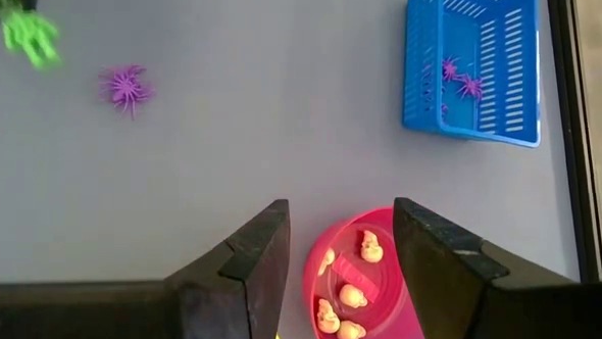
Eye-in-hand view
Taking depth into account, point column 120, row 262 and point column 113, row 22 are 15.6 centimeters apart.
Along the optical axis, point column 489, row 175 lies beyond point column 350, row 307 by 6.7 centimeters.
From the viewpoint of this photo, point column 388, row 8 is 30.3 centimeters away.
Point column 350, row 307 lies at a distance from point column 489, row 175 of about 19.3 centimeters.
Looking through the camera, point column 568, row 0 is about 37.1 centimeters away.
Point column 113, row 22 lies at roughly 22.2 centimeters from the camera.
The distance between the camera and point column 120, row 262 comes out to 21.1 centimeters.
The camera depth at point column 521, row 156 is 34.6 centimeters.
